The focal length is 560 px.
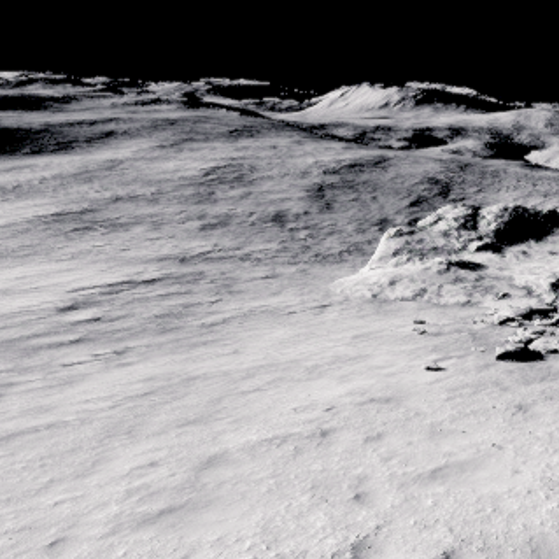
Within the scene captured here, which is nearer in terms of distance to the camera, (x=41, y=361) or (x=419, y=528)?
(x=419, y=528)

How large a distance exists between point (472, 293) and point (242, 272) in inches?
657

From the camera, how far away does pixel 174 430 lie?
41.5 ft

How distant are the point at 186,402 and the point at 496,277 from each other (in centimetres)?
2271

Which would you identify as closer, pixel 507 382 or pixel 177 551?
pixel 177 551

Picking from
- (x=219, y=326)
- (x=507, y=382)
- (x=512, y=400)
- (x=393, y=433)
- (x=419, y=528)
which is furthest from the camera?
(x=219, y=326)

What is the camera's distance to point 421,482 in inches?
344

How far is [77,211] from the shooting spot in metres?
68.6

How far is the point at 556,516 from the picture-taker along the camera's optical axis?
7.19 metres

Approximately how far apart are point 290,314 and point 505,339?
35.2 feet

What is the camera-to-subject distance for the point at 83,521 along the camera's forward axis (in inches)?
361

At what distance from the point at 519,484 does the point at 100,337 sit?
1832 cm

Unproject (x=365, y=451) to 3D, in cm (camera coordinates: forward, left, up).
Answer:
(1028, -161, -307)

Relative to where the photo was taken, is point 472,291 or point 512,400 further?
point 472,291

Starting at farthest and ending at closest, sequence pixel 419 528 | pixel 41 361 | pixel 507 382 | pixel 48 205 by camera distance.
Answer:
pixel 48 205 → pixel 41 361 → pixel 507 382 → pixel 419 528

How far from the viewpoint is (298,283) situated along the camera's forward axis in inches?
1437

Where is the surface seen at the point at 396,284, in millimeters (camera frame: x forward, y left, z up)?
(32004, -6906, -297)

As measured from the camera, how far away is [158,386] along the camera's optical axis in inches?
641

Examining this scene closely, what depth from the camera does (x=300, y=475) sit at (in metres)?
9.65

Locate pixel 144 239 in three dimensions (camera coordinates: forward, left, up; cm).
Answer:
(5392, 1160, 383)

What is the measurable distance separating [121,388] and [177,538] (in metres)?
8.63

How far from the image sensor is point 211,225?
6007 cm

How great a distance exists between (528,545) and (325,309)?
2115cm
